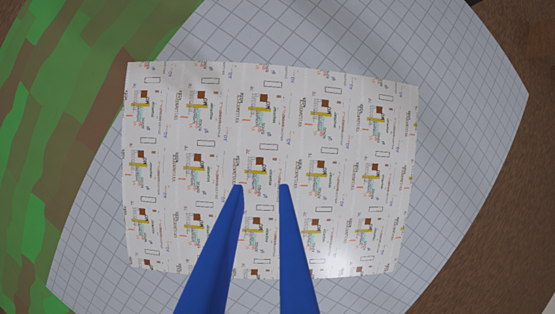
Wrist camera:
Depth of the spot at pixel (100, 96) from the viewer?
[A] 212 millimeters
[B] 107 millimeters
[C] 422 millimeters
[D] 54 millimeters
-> [A]
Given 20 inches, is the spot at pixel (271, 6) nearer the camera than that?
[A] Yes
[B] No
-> [A]
